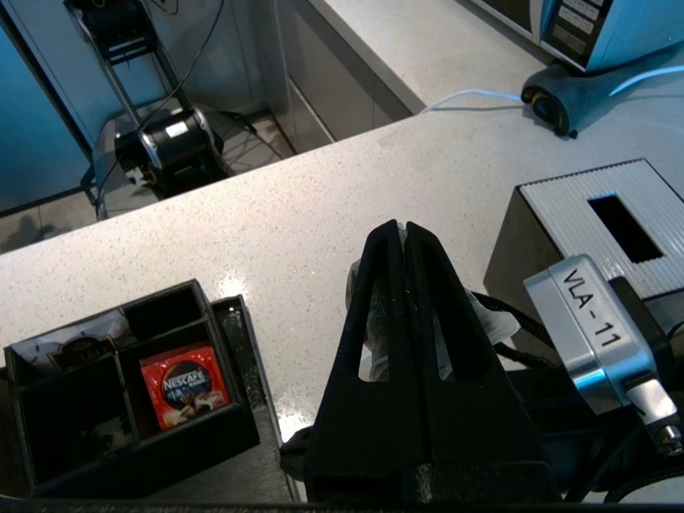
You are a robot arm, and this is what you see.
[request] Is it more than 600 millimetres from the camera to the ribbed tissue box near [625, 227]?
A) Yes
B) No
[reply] B)
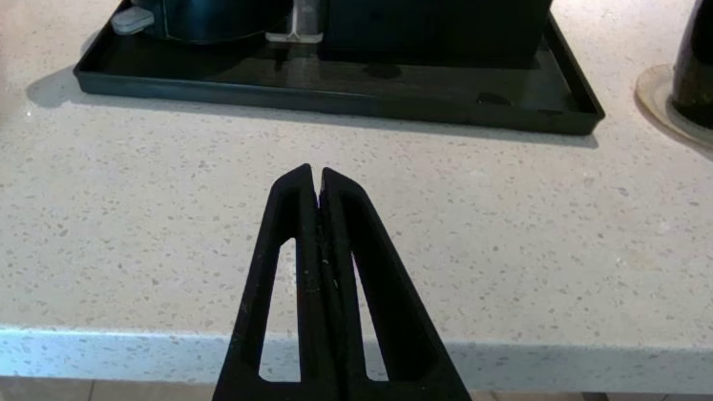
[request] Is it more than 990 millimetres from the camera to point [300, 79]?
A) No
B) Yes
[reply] A)
